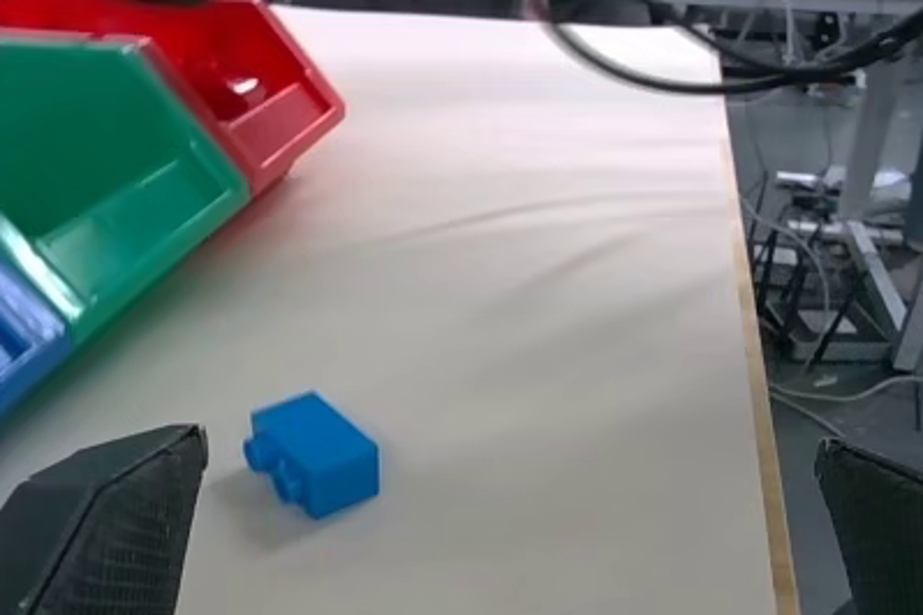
Width-wise, the blue block near x=322, y=465 comes in at 3 cm.
Checking the red block near x=241, y=72 against the blue block near x=322, y=465, the one with less depth is the blue block.
The blue block near x=322, y=465 and the red block near x=241, y=72 sit about 28 cm from each other.
